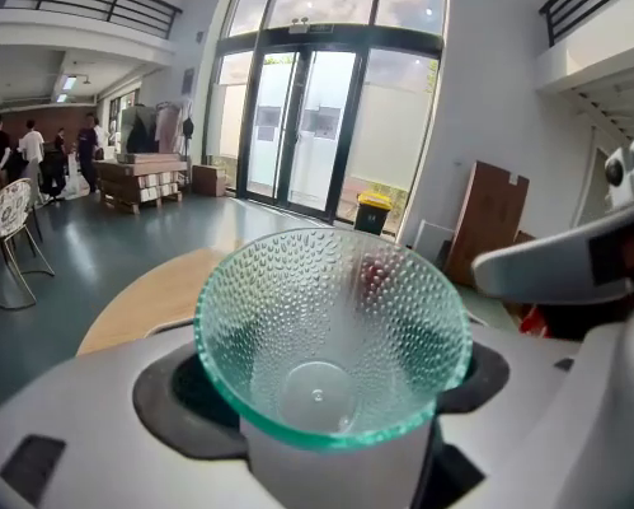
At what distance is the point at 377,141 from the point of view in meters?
2.07

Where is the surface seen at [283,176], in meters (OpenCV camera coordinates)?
(-0.484, -1.119, 2.592)

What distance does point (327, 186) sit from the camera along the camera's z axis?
8.251ft

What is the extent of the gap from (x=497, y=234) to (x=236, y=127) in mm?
3805

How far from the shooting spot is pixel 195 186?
2708 millimetres

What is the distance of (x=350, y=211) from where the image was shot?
101.10 inches

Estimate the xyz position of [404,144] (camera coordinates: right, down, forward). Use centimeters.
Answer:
(108.3, -132.6, 197.8)

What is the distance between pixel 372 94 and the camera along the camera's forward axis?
1832mm

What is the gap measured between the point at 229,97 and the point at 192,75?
782mm

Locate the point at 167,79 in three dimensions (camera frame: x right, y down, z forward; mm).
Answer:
(-2835, -3084, 2116)

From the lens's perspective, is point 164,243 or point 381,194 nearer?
point 164,243

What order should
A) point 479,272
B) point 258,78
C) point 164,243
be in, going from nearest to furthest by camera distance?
point 479,272
point 164,243
point 258,78

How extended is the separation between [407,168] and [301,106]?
64.65 inches

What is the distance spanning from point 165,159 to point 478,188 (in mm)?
3690

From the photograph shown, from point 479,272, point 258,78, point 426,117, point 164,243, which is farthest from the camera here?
point 258,78

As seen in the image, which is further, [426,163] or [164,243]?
[426,163]

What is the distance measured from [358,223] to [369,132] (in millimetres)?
1175

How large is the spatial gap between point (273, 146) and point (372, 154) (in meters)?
1.43

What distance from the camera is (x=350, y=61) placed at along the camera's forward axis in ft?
5.59

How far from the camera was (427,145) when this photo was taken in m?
1.71

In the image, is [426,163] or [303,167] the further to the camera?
[303,167]

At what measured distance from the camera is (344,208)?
2.57 metres

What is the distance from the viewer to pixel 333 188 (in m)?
2.47
